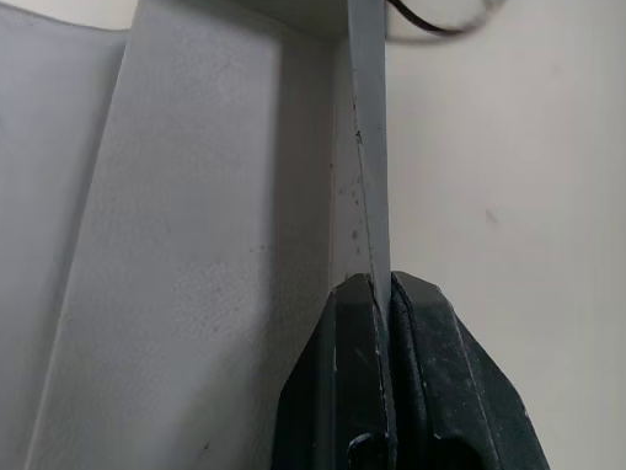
Tell me if the spot at [285, 85] is farther away than the spot at [203, 224]. yes
Depth to the spot at [267, 222], please. [mm] Digits only. 116
distance from camera to the spot at [285, 165] (mm)? Digits only. 123
In terms of distance to the camera, which is greater: the spot at [162, 79] or the spot at [217, 448]? spot at [162, 79]
